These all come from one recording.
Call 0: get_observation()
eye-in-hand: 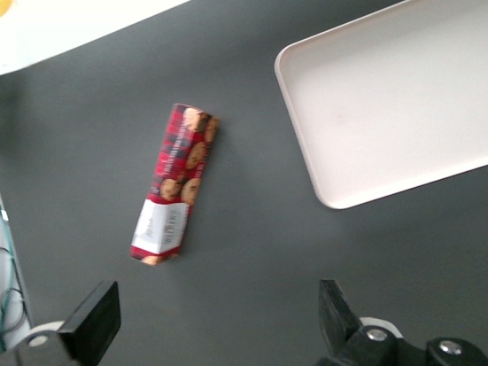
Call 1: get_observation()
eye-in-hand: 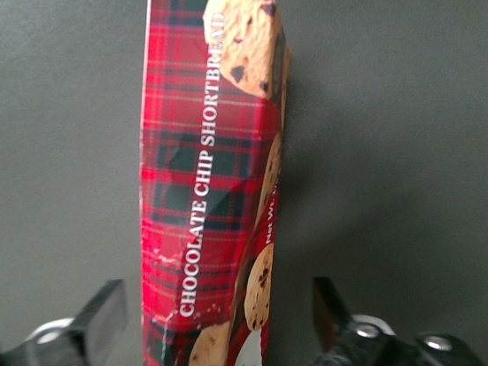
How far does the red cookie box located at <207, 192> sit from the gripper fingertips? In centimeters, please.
6.8 cm
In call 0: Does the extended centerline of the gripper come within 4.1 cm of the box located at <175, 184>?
no
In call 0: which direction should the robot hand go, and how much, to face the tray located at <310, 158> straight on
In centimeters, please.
right by 11.7 cm / up by 1.3 cm
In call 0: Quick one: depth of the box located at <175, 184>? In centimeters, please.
49.2 cm
